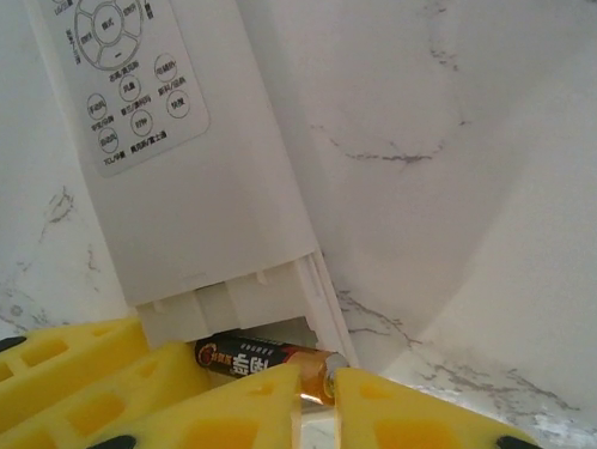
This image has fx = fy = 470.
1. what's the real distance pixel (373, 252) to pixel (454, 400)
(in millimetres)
roughly 39 millimetres
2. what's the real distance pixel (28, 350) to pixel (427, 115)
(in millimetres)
roughly 115 millimetres
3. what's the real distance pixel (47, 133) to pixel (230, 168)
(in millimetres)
roughly 79 millimetres
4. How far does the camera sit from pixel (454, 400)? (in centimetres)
Its depth is about 10.8 centimetres.
